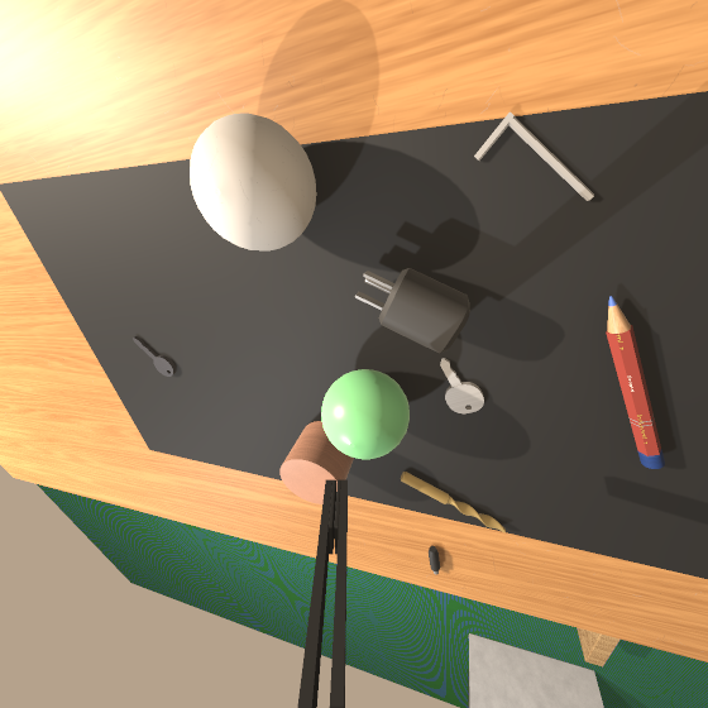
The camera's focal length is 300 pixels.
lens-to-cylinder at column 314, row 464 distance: 0.22 m
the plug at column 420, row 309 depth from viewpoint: 0.15 m
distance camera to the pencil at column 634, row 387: 0.16 m
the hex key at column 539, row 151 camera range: 0.13 m
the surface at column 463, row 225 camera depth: 0.15 m
